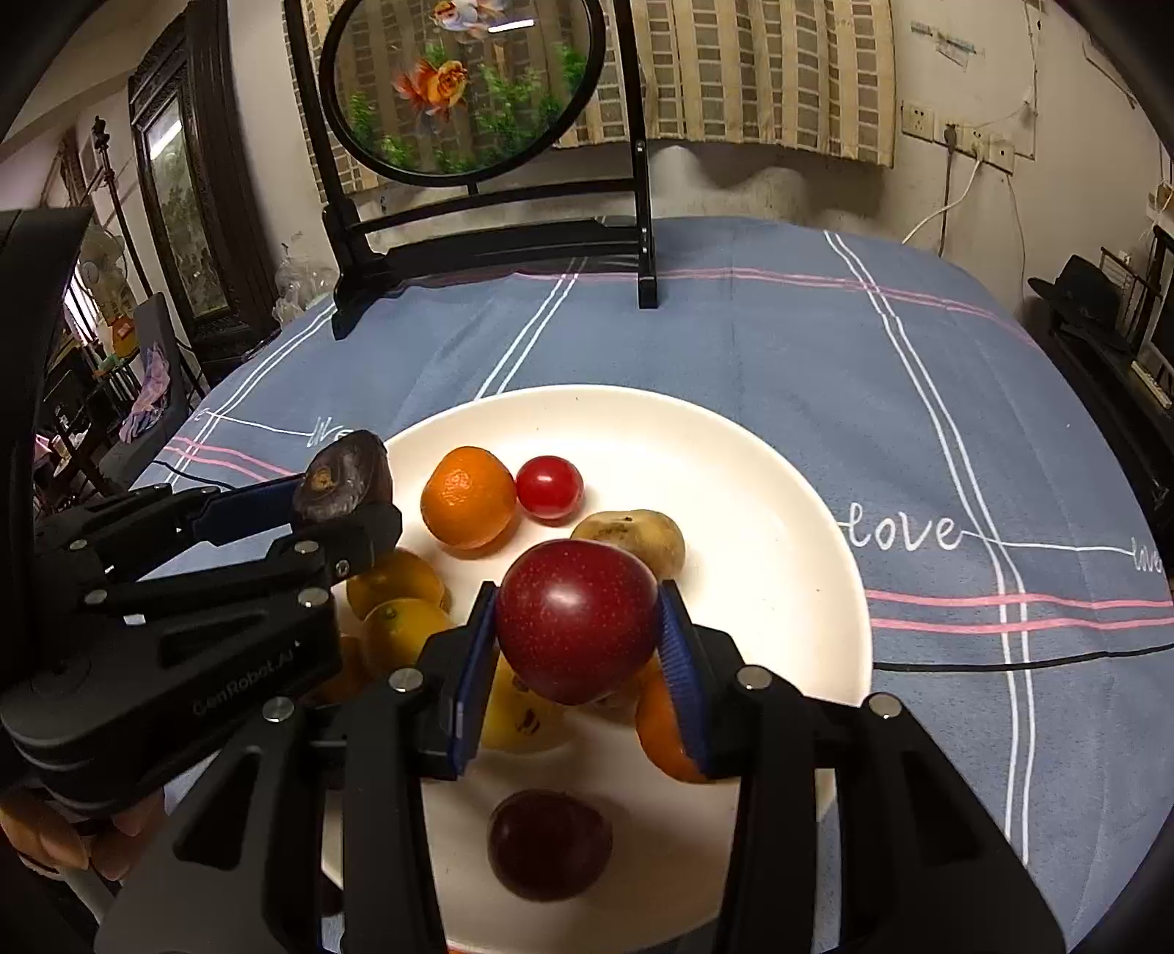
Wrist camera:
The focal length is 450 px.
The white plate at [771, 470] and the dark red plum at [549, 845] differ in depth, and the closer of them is the dark red plum.
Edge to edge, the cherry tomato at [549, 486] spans 3.0 cm.
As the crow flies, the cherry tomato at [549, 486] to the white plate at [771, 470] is 10.0 cm.
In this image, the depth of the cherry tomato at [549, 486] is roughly 20.2 cm.
